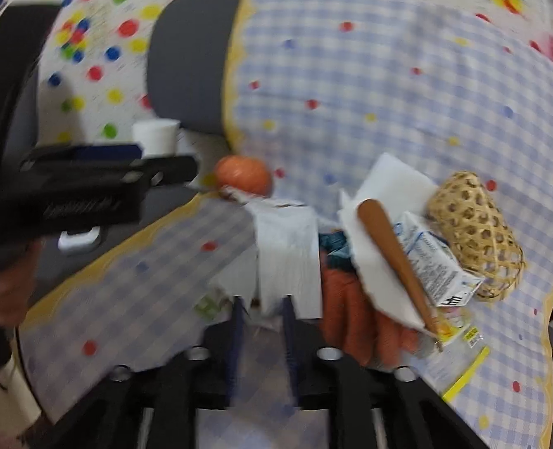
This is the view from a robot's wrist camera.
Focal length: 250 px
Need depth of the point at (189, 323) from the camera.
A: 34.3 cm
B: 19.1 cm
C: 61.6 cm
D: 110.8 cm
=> B: 19.1 cm
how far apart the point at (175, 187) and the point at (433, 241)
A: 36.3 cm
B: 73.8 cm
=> A: 36.3 cm
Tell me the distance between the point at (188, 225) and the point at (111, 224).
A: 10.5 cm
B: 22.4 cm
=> B: 22.4 cm
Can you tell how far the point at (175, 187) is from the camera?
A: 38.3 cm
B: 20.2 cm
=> A: 38.3 cm
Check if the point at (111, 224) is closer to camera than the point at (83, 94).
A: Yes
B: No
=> A: Yes
